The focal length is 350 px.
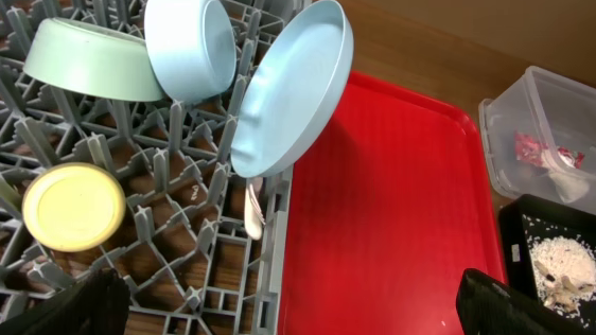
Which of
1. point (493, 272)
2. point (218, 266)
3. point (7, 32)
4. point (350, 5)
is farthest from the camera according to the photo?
point (350, 5)

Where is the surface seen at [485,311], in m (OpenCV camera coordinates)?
(0.045, 0.035, 0.083)

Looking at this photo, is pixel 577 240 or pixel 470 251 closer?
pixel 470 251

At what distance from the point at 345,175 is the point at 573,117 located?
1.526 ft

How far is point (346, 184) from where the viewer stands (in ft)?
1.45

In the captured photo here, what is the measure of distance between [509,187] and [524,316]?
0.54m

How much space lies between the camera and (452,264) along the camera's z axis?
1.453 feet

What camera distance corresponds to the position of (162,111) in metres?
0.37

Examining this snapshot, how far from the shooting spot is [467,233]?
473 millimetres

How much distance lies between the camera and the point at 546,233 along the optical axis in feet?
1.72

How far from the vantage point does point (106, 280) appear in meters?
0.09

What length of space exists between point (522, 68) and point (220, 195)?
0.69 metres

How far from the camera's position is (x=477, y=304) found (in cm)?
8.6

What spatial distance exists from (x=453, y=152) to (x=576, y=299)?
0.859 feet

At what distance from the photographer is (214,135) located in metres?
0.41

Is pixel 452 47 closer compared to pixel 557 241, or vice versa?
pixel 557 241

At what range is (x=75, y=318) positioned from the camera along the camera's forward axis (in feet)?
0.24

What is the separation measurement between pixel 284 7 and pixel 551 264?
1.754 ft

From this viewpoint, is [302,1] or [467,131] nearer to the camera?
[302,1]

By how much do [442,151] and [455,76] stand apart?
0.602 ft

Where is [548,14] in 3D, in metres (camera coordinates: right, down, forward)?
(0.468, -0.286, 0.639)

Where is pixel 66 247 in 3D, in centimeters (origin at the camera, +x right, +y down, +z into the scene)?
(-15.0, 5.2, 22.0)

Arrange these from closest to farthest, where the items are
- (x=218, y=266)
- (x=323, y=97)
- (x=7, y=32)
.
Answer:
(x=323, y=97)
(x=218, y=266)
(x=7, y=32)
